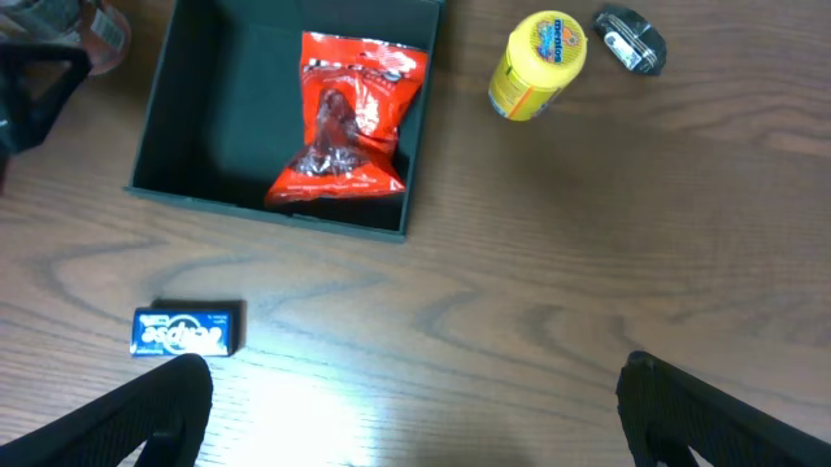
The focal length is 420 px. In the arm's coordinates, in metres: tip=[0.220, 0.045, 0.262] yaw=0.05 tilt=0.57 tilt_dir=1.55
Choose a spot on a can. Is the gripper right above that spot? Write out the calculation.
Can: pixel (543, 59)
Where the gripper would land: (398, 316)
Offset right in the picture ≈ 0.100 m
Offset up in the picture ≈ 0.186 m
Picture right, in the arm's axes = (cos(yaw), sin(yaw)) = (cos(0.05), sin(0.05)) = (0.999, 0.050)
Picture up, in the arm's axes = (-sin(yaw), cos(yaw)) = (-0.050, 0.999)
Move = offset right × picture right + offset up × picture up = 0.100 × (0.999, 0.050) + 0.186 × (-0.050, 0.999) = (0.091, 0.191) m
Target = tip + move = (0.220, 0.045) + (0.091, 0.191) = (0.311, 0.236) m
Length of the move = √(0.091² + 0.191²) = 0.212 m
Lined up (within 0.02 m)? 0.212 ≥ 0.02, so no
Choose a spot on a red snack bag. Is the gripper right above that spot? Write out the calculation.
Red snack bag: pixel (361, 73)
Where the gripper would land: (398, 316)
Offset right in the picture ≈ -0.032 m
Offset up in the picture ≈ 0.198 m
Picture right, in the arm's axes = (cos(yaw), sin(yaw)) = (cos(0.05), sin(0.05)) = (0.999, 0.050)
Picture up, in the arm's axes = (-sin(yaw), cos(yaw)) = (-0.050, 0.999)
Move = offset right × picture right + offset up × picture up = -0.032 × (0.999, 0.050) + 0.198 × (-0.050, 0.999) = (-0.042, 0.196) m
Target = tip + move = (0.220, 0.045) + (-0.042, 0.196) = (0.178, 0.241) m
Length of the move = √((-0.042)² + 0.196²) = 0.200 m
Lined up (within 0.02 m)? 0.200 ≥ 0.02, so no
